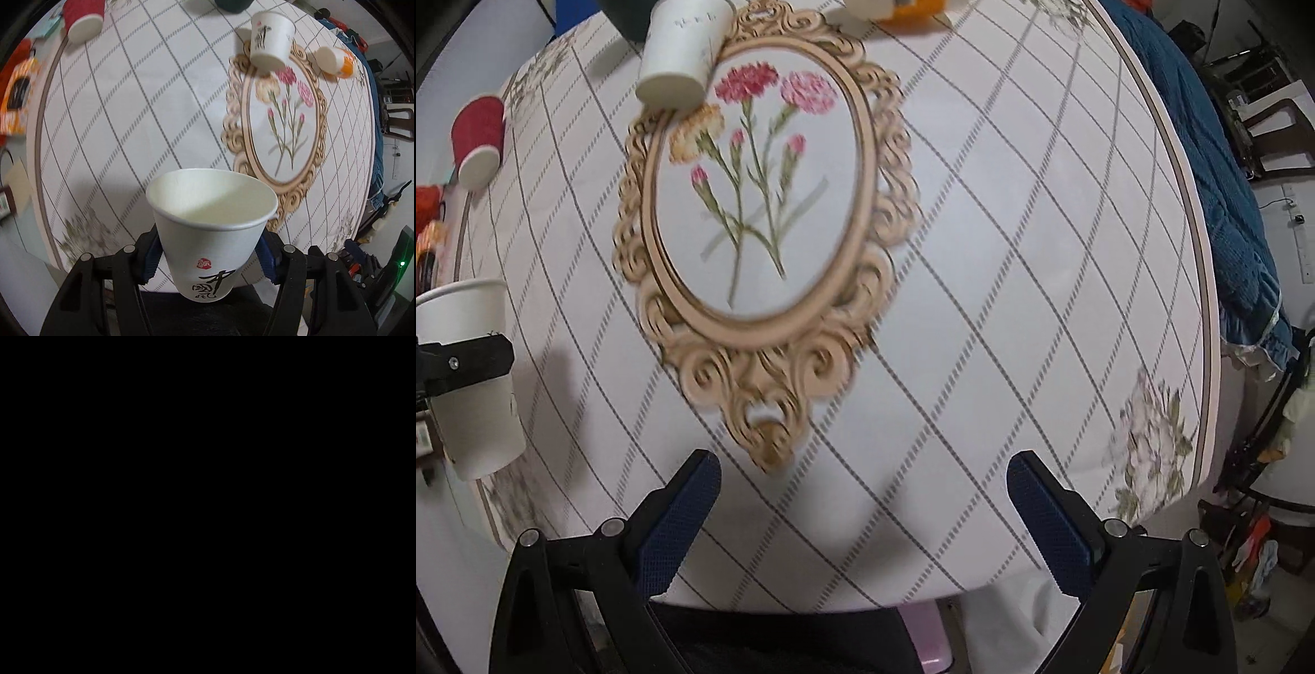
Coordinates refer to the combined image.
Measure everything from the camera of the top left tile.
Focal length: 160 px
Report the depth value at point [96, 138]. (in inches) Maybe 7 in.
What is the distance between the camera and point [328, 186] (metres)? Depth: 0.28 m.
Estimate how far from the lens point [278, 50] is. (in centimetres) Close to 16 cm.
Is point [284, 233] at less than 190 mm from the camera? no
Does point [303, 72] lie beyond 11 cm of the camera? yes
